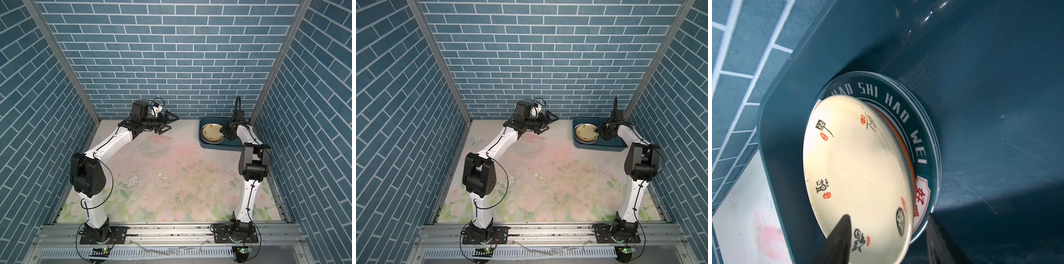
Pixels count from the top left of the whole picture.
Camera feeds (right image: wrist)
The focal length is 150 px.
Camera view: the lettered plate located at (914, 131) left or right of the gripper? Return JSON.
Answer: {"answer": "right"}
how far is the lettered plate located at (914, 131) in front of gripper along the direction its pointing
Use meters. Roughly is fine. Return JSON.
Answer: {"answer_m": 0.06}
